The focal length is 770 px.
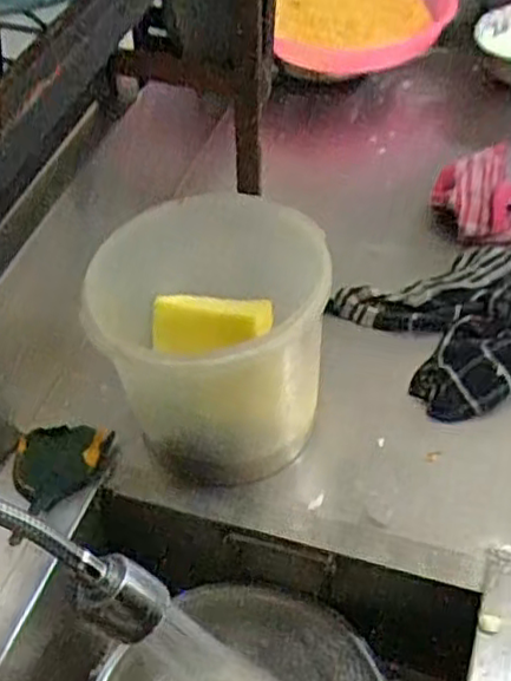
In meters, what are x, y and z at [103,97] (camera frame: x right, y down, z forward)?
(-0.184, -0.289, 0.962)

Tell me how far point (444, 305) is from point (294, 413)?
0.252m

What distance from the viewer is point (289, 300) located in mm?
771

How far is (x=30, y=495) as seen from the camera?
0.735m

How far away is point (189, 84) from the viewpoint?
0.945 metres

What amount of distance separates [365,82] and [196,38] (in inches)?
13.97

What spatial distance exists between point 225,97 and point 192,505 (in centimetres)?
50.2

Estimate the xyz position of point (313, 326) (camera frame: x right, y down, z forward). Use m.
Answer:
(0.048, -0.011, 0.654)

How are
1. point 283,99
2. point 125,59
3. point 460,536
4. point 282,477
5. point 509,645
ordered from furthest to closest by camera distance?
point 283,99
point 125,59
point 282,477
point 460,536
point 509,645

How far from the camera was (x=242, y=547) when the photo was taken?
71.1 cm

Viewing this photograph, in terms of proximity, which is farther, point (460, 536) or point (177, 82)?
point (177, 82)

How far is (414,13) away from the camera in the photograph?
4.326 ft

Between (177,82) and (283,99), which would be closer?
(177,82)

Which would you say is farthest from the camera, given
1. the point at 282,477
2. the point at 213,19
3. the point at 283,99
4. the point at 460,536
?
the point at 283,99

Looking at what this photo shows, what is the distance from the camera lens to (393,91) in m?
1.225

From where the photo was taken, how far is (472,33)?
122.6 cm

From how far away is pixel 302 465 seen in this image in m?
0.759

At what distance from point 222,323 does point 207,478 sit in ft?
0.485

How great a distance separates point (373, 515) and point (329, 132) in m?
0.618

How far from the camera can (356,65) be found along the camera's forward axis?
3.761 feet

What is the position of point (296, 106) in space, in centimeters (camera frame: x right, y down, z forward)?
(5.6, -32.4, 113.6)

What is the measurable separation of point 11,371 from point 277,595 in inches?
13.98
